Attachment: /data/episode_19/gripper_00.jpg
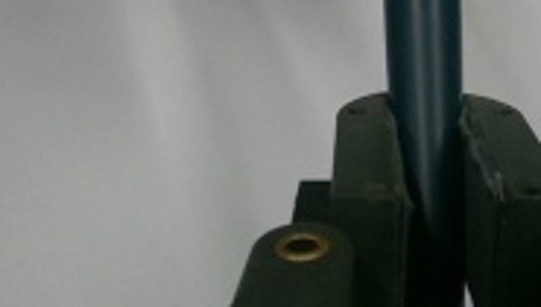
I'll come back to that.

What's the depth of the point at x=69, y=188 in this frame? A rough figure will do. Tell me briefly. The point at x=69, y=188 sits 18 centimeters from the camera.
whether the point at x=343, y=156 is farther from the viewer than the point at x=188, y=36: No
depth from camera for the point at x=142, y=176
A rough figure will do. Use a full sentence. The point at x=142, y=176 has a depth from the camera of 19 centimeters.
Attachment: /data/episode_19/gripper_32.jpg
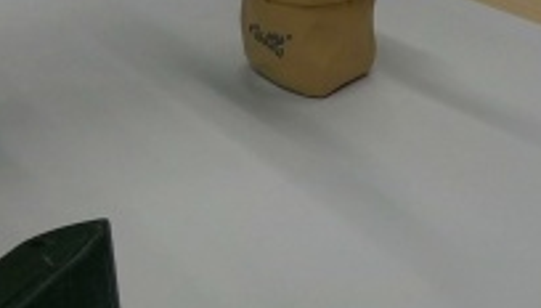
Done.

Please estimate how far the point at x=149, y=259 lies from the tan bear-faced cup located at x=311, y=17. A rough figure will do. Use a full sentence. The point at x=149, y=259 and the tan bear-faced cup located at x=311, y=17 sit about 15 centimeters from each other.
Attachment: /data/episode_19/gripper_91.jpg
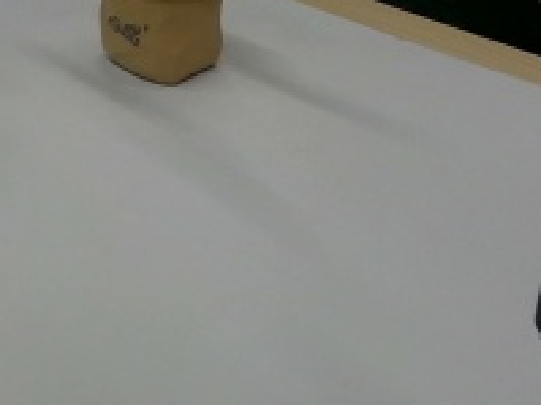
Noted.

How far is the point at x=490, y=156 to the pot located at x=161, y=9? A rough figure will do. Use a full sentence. The estimated distance from the pot located at x=161, y=9 to the point at x=490, y=156 is 21 centimeters.
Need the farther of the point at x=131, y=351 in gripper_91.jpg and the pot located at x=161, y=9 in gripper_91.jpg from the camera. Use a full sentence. Measured from the camera, the farther of the point at x=131, y=351 in gripper_91.jpg and the pot located at x=161, y=9 in gripper_91.jpg is the pot located at x=161, y=9 in gripper_91.jpg.
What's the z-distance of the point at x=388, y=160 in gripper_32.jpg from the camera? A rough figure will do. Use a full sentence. Measured from the camera, the point at x=388, y=160 in gripper_32.jpg is 29 centimeters away.
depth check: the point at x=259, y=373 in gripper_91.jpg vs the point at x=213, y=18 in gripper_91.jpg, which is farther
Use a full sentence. Of the point at x=259, y=373 in gripper_91.jpg and the point at x=213, y=18 in gripper_91.jpg, the more distant from the viewpoint is the point at x=213, y=18 in gripper_91.jpg.
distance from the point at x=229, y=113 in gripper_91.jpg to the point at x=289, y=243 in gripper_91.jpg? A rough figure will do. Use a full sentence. Measured in 3D, the distance from the point at x=229, y=113 in gripper_91.jpg to the point at x=289, y=243 in gripper_91.jpg is 12 centimeters.
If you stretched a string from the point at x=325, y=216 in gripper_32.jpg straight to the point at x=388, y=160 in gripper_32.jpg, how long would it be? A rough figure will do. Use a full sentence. Taking depth into account, the point at x=325, y=216 in gripper_32.jpg and the point at x=388, y=160 in gripper_32.jpg are 5 centimeters apart.
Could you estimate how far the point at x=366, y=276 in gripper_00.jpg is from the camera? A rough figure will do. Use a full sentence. The camera sees the point at x=366, y=276 in gripper_00.jpg at a depth of 7 centimeters.
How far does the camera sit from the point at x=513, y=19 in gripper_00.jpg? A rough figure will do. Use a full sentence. The point at x=513, y=19 in gripper_00.jpg lies at roughly 21 centimeters from the camera.
